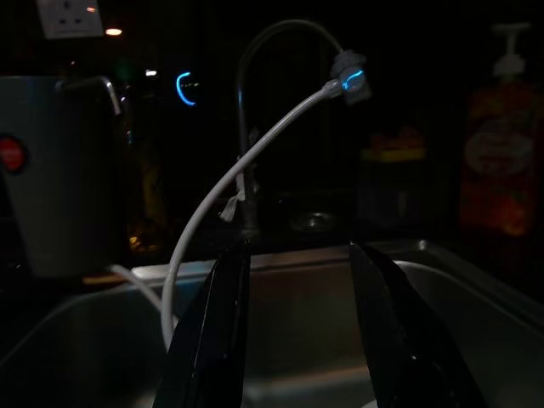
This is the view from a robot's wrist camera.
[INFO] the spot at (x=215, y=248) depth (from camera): 505 mm.
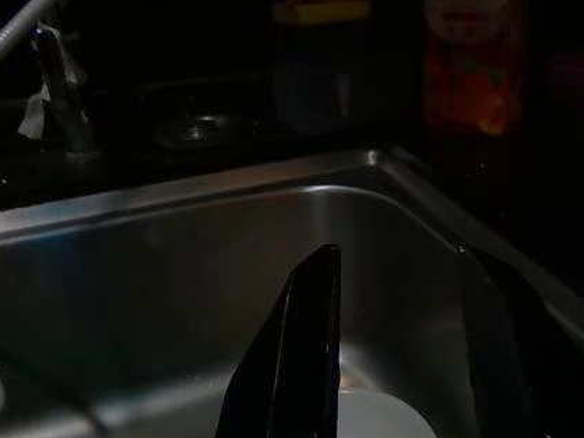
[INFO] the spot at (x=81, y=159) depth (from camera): 511 mm.
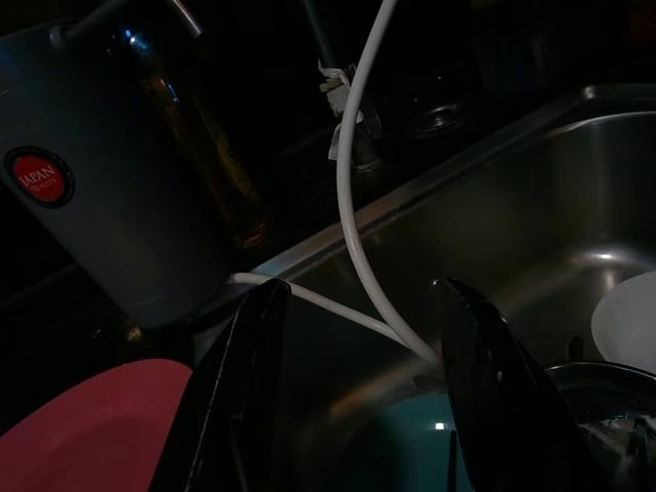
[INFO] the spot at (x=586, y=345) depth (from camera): 423 mm.
